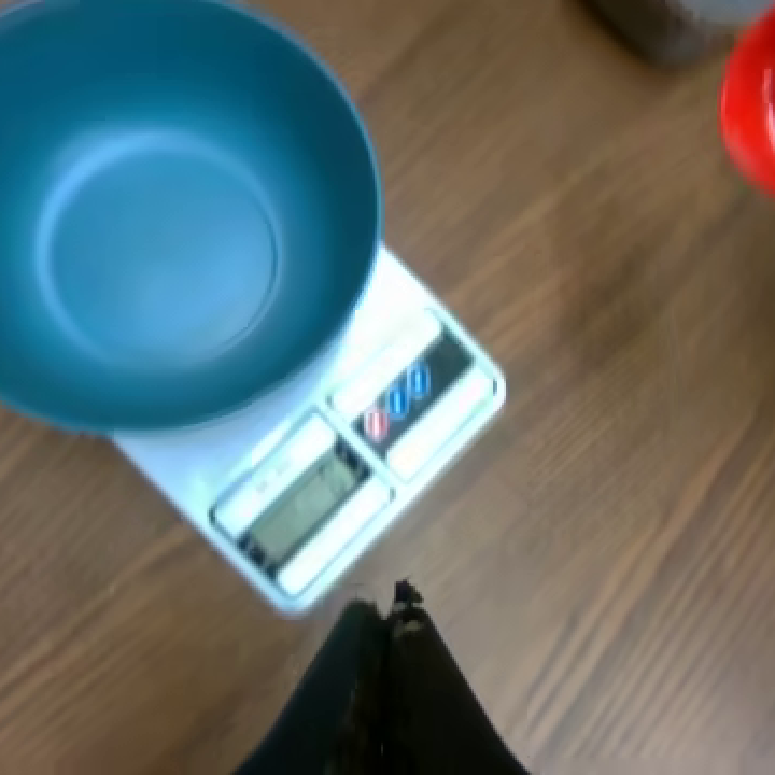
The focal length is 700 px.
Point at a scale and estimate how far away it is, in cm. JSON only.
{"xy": [291, 476], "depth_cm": 31.5}
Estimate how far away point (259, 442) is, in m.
0.31
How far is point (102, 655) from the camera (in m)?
0.31
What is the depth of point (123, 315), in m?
0.30
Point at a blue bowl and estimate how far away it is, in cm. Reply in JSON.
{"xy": [134, 179], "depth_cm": 30.5}
